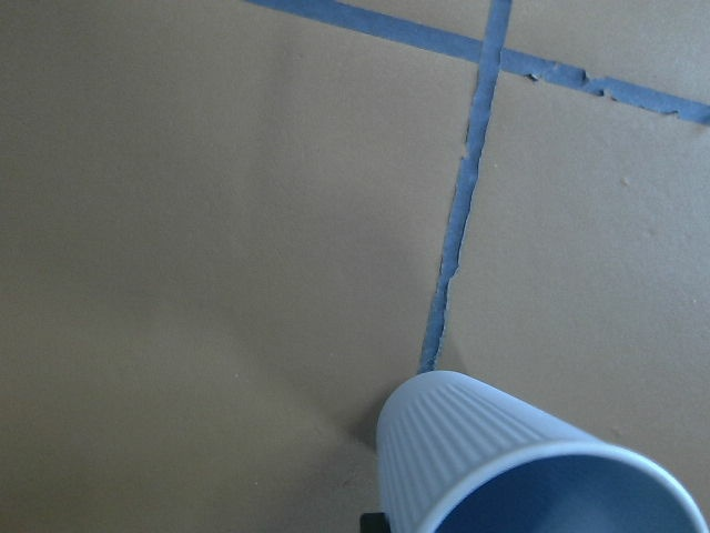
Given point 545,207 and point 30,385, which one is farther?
point 545,207

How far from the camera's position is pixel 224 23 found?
210 millimetres

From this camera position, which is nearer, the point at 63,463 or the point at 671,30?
the point at 63,463

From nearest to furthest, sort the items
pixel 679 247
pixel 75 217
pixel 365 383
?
pixel 75 217, pixel 365 383, pixel 679 247

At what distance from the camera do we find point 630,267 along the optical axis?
0.256 m

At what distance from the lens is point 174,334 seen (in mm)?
218

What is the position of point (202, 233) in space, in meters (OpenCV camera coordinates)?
(-0.064, -0.015, 0.217)

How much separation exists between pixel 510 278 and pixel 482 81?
0.091 meters

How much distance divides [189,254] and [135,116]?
59 mm

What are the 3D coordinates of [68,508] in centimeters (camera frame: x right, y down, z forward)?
(-12.1, 10.1, 21.7)

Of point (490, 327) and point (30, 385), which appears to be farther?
point (490, 327)

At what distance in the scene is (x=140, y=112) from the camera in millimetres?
208

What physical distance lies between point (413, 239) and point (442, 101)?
62mm

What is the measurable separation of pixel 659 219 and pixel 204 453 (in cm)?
24.3

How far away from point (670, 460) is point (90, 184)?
0.311m

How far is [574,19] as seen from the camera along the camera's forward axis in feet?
0.781

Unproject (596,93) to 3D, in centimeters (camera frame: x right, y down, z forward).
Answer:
(11.4, -8.3, 24.4)

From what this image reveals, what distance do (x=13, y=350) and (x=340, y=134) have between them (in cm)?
16.0

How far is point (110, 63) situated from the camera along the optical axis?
0.669 ft

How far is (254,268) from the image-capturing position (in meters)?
0.222

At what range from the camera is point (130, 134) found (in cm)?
20.8

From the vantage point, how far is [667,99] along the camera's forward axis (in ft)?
0.823

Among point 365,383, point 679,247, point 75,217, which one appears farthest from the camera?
point 679,247
